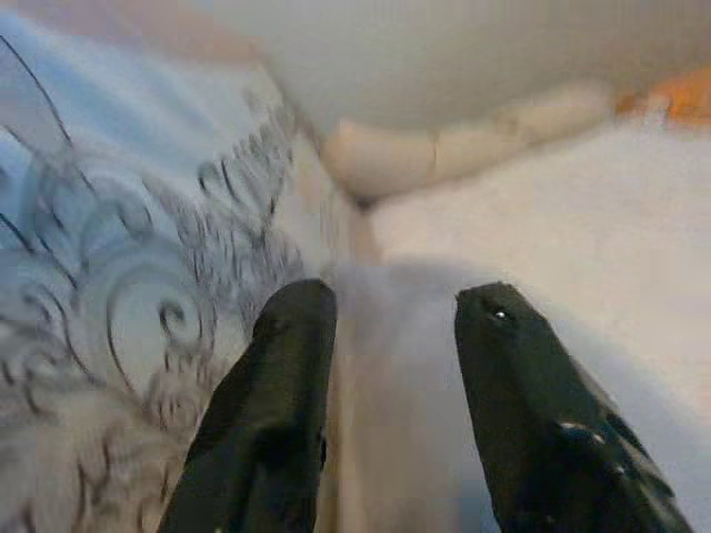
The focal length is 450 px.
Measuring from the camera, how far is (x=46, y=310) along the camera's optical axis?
0.121 metres

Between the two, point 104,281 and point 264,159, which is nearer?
point 104,281

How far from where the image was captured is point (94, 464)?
112mm

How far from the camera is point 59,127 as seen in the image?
16.8cm

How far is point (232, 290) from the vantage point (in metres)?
0.226

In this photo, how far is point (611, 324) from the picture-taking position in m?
0.489

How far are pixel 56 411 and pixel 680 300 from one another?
1.882 feet

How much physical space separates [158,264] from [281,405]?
0.439 feet

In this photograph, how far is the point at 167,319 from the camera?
0.542 ft

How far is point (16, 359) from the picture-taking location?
4.23 inches

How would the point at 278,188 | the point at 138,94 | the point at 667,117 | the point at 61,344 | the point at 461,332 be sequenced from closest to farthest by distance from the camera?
1. the point at 461,332
2. the point at 61,344
3. the point at 138,94
4. the point at 278,188
5. the point at 667,117

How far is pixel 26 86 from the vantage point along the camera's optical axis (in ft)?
0.537

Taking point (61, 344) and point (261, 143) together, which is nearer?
point (61, 344)

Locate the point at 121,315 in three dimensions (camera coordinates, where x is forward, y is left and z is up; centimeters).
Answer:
(14.5, 7.6, -1.6)

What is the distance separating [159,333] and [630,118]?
119.8 cm

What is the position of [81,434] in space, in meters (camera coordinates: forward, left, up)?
(0.113, 0.070, -0.042)

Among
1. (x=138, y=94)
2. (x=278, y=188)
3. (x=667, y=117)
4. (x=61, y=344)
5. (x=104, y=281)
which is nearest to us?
(x=61, y=344)

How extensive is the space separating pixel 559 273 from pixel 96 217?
57.6 cm

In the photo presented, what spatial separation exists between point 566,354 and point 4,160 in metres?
0.159

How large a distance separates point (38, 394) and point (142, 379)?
0.034 m

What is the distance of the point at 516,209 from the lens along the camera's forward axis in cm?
81.9

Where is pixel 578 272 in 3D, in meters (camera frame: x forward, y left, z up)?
(0.595, -0.290, -0.007)

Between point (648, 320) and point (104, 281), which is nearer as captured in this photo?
point (104, 281)
